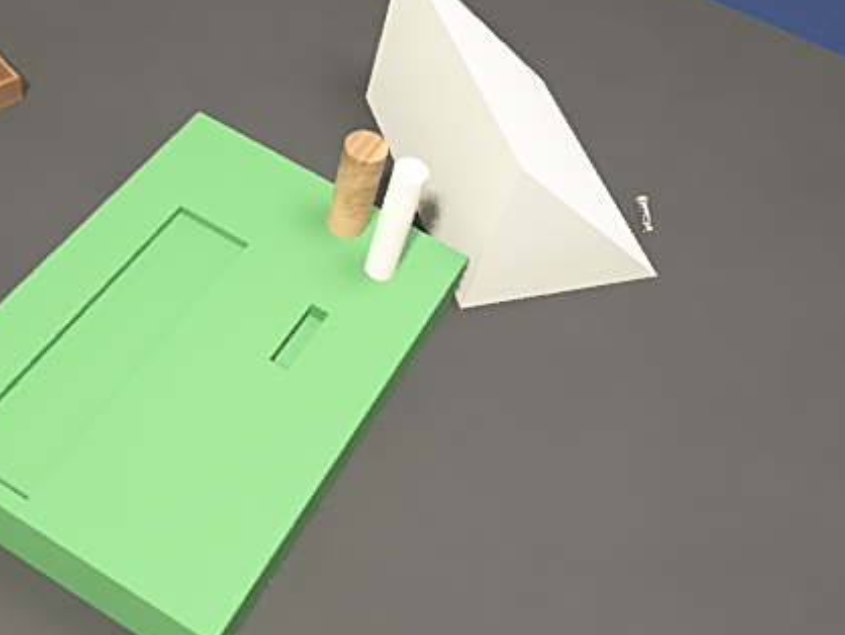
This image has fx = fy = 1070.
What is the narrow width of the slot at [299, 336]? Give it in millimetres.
8 mm
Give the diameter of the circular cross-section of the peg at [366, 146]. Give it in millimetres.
17 mm
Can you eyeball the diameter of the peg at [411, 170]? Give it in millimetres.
12 mm
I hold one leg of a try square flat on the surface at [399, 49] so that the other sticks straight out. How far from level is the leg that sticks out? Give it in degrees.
0 deg
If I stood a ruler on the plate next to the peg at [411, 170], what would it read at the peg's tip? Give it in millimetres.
57 mm
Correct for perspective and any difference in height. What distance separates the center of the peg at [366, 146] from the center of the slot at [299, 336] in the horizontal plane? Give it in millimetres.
61 mm
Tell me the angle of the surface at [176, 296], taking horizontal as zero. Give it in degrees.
0 deg
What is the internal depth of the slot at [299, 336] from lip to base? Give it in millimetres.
7 mm
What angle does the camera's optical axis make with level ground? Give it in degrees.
52 deg
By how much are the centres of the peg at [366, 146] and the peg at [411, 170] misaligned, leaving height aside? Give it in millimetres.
26 mm
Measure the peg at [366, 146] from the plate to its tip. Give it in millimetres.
45 mm
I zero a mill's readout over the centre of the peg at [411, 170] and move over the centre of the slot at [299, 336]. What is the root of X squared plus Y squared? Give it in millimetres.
48 mm
